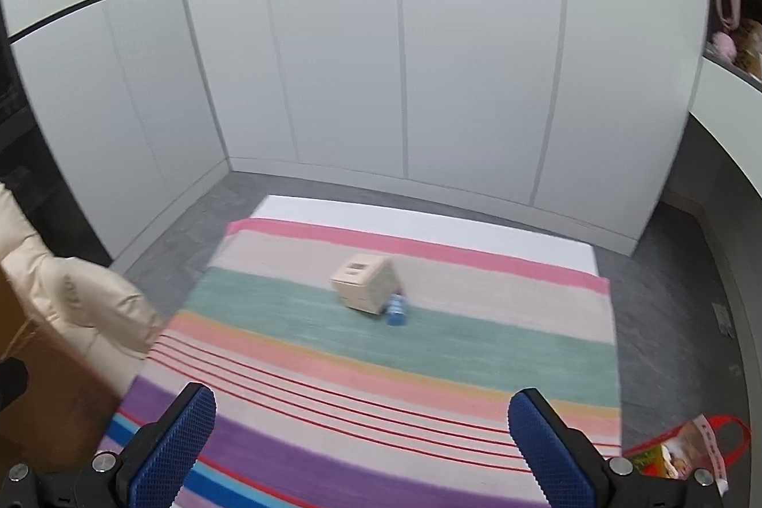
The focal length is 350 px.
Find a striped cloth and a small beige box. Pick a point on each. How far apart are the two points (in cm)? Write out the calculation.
Striped cloth: at (362, 457), depth ≈ 29.9 cm
Small beige box: at (365, 284), depth ≈ 36.5 cm
Difference across the image ≈ 16.0 cm
Depth difference = 36.5 − 29.9 = 6.6 cm
Straight-line distance = √(difference across the image² + depth difference²) = √(16.0² + 6.6²) = 17.3 cm
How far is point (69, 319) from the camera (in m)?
0.462
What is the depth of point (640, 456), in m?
0.423
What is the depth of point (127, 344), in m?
0.432
